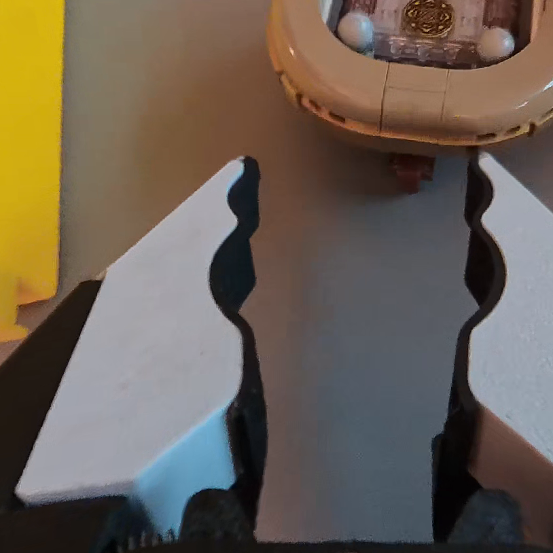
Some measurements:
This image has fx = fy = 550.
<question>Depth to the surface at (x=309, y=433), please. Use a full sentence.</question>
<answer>The camera is separated from the surface at (x=309, y=433) by 17 cm.</answer>
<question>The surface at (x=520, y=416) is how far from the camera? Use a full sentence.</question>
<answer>The surface at (x=520, y=416) is at a depth of 7 cm.</answer>
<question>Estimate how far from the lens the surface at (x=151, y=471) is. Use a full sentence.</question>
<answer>The surface at (x=151, y=471) is at a depth of 7 cm.</answer>
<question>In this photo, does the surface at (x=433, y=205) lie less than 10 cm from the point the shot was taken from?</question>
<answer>nope</answer>
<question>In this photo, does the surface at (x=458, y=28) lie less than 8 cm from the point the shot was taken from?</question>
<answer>nope</answer>
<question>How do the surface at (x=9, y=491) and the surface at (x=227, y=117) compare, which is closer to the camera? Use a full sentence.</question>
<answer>Between the surface at (x=9, y=491) and the surface at (x=227, y=117), the one closer to the camera is the surface at (x=9, y=491).</answer>
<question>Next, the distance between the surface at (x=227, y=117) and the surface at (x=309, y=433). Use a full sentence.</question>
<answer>The distance separating the surface at (x=227, y=117) and the surface at (x=309, y=433) is roughly 12 cm.</answer>
